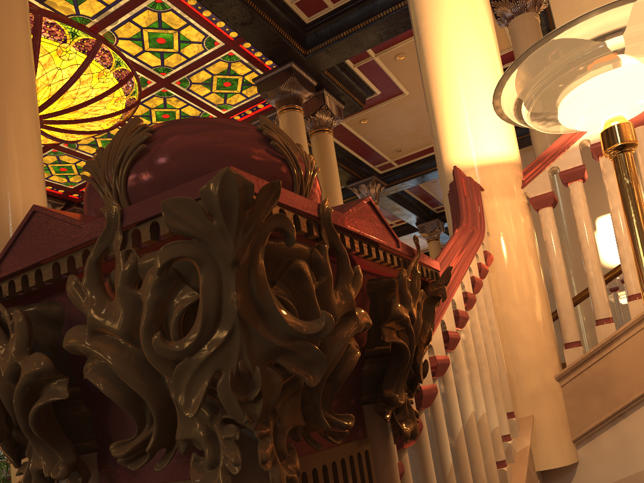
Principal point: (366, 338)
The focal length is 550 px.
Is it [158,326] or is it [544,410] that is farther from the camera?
[544,410]

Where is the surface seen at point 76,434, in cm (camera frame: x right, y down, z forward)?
(-31, 10, 58)

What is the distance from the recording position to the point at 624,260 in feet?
6.85

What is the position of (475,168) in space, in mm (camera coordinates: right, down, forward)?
(436, -691, 2215)

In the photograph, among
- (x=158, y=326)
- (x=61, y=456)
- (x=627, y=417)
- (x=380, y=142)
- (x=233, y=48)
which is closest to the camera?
(x=158, y=326)

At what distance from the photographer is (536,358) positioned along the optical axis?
2116 millimetres

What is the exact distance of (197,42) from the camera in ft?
23.2

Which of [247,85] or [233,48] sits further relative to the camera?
[247,85]

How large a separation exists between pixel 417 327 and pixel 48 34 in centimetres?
753

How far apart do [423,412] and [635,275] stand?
128 centimetres

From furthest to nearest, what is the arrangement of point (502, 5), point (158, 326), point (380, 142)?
point (380, 142) > point (502, 5) > point (158, 326)

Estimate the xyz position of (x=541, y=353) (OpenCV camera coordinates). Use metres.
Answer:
(0.69, 0.06, 2.13)

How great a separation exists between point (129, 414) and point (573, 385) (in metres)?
1.95

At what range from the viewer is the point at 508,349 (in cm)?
213

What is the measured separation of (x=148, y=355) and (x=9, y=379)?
18 centimetres

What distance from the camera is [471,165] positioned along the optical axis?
7.28 ft

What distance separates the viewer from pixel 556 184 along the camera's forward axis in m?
6.18

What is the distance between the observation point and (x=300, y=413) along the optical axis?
507 mm

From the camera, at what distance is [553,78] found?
1.33 metres

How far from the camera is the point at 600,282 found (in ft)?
6.97

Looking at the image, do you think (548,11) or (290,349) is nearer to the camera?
(290,349)

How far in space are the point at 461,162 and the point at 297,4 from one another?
5786 millimetres

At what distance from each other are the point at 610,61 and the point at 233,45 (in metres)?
7.12
